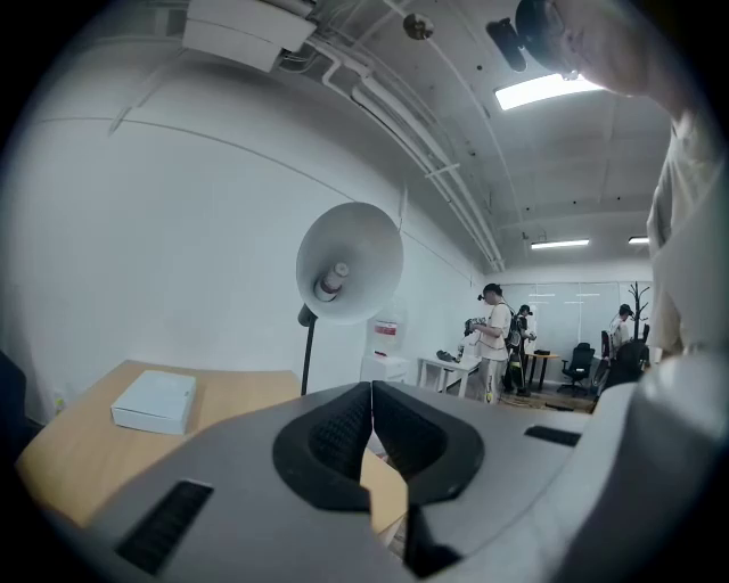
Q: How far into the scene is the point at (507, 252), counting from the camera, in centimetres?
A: 386.6 cm, roughly.
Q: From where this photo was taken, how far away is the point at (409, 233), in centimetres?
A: It's roughly 193.1 cm from the lens.
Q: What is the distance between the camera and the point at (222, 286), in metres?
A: Roughly 0.797 m from the viewpoint.
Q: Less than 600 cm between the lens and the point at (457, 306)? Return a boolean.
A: true
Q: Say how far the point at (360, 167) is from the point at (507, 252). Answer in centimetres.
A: Close to 457.8 cm.
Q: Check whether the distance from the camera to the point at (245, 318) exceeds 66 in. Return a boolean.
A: false
